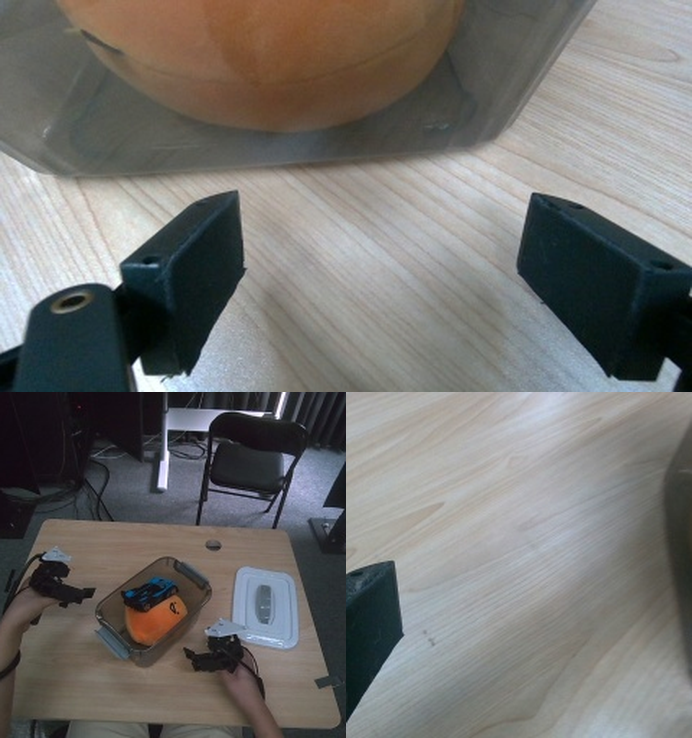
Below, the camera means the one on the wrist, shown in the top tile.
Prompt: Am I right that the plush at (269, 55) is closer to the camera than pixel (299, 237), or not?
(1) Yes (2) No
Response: (1) Yes

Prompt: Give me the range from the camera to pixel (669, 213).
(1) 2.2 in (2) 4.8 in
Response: (2) 4.8 in

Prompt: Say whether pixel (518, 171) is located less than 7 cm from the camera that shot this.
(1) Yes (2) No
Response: (2) No

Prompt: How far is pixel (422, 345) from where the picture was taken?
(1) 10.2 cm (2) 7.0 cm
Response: (1) 10.2 cm

